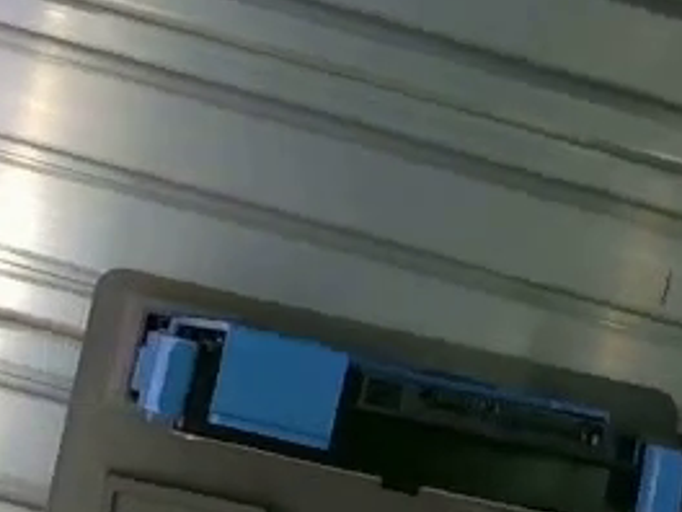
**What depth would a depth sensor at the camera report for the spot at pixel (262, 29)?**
38.6 cm

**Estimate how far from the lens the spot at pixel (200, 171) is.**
37.7 cm

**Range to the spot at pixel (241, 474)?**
36.3 cm

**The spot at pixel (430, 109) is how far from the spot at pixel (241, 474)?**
15.2 cm

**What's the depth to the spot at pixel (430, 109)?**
39.7 cm

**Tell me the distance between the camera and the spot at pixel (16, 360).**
35.8 cm

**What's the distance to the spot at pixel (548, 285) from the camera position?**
40.1 cm

